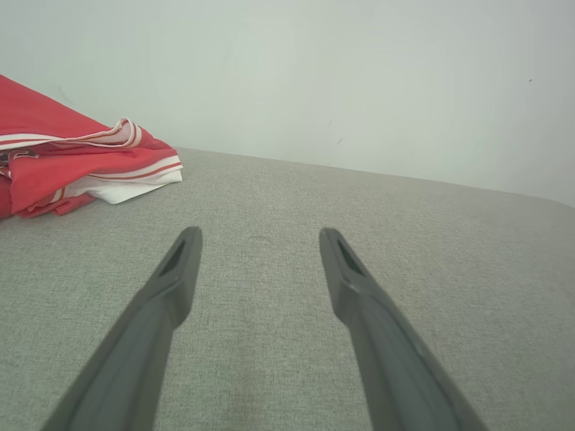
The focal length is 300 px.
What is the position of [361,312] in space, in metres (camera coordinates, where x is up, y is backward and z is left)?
(-0.024, -0.078, -0.018)

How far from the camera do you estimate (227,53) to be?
0.548m

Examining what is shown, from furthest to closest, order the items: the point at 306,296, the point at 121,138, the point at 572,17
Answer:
the point at 572,17 > the point at 121,138 > the point at 306,296

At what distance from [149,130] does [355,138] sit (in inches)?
17.96

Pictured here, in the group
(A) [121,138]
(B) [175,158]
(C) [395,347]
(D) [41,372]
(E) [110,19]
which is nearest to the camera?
(C) [395,347]

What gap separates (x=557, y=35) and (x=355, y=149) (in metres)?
0.459

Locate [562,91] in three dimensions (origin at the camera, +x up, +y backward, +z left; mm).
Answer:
(277, -704, -613)

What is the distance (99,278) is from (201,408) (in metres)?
0.121

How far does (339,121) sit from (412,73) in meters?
0.170

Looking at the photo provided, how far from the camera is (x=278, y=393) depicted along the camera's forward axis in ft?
0.608

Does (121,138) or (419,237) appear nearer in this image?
(121,138)

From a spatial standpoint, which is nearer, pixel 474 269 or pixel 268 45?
pixel 474 269

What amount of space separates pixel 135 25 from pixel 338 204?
0.492 meters

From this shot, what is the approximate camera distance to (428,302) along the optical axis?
266 mm

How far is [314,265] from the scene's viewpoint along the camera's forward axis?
0.270 m

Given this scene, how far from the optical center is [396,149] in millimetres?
719

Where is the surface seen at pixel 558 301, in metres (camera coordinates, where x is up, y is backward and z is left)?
(-0.081, -0.305, -0.256)

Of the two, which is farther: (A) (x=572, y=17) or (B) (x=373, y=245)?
(A) (x=572, y=17)

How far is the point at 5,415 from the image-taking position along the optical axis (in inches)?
5.50

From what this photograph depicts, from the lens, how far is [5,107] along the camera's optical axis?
0.748ft

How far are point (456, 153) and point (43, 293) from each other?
0.825 m

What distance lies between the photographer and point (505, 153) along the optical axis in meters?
0.771

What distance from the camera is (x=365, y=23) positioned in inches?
22.19
